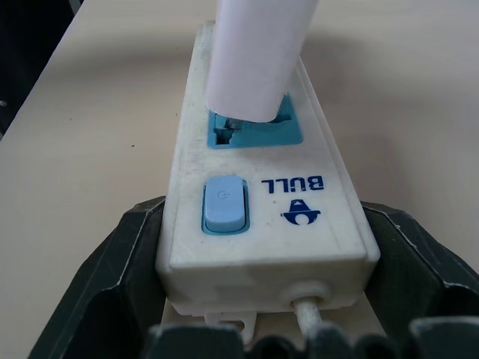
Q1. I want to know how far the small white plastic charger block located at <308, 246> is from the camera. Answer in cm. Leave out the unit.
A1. 7.0

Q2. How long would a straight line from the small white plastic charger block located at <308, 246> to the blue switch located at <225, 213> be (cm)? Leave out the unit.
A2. 2.2

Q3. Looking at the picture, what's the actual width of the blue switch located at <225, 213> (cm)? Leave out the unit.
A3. 1.1

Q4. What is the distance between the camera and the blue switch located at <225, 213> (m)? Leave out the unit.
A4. 0.074

